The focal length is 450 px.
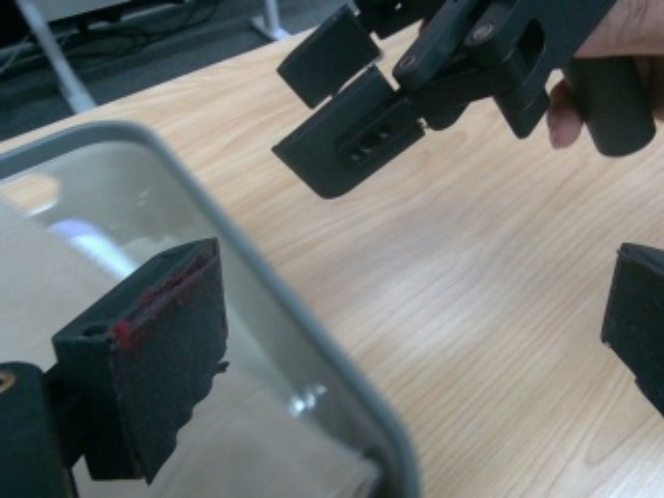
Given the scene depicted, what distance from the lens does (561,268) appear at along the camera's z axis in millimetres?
286

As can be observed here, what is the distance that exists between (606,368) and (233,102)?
0.38m

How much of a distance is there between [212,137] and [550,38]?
0.34 meters

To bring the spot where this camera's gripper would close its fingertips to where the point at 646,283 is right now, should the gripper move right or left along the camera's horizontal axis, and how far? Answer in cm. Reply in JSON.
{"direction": "right", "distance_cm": 3.9}

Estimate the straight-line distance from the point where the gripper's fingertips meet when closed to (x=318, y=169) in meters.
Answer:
0.04

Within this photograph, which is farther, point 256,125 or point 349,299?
point 256,125

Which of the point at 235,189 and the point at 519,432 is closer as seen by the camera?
the point at 519,432

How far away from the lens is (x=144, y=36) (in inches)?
73.21

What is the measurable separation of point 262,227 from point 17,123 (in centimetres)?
155.5

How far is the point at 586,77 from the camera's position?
6.68 inches

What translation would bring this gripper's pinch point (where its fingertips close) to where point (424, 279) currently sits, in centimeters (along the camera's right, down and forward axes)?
(4.0, 1.2, 17.7)

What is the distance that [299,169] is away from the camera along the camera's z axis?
5.23 inches

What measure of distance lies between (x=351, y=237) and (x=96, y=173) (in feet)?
0.53

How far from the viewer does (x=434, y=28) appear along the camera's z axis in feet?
0.37

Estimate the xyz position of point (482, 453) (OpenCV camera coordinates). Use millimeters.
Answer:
(75, 102, 218)

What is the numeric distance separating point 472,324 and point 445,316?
1.7 centimetres

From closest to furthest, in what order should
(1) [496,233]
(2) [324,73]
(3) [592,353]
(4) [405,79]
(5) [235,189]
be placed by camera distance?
(4) [405,79]
(2) [324,73]
(3) [592,353]
(1) [496,233]
(5) [235,189]

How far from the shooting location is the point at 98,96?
1.59m

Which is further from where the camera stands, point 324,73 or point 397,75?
point 324,73

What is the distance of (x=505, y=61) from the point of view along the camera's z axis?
100 mm

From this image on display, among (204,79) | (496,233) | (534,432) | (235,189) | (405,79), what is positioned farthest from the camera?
(204,79)

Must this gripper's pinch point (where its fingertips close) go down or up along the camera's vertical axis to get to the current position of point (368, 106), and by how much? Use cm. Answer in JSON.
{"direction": "up", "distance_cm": 4.7}

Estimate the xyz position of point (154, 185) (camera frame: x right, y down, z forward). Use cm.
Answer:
(-10.7, -3.9, 28.6)

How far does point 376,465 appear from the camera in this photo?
15.1cm

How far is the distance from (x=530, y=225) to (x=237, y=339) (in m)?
0.21

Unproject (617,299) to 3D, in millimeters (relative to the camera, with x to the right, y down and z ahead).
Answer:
(59, 11, 88)

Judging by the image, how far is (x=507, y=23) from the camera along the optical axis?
9.9 centimetres
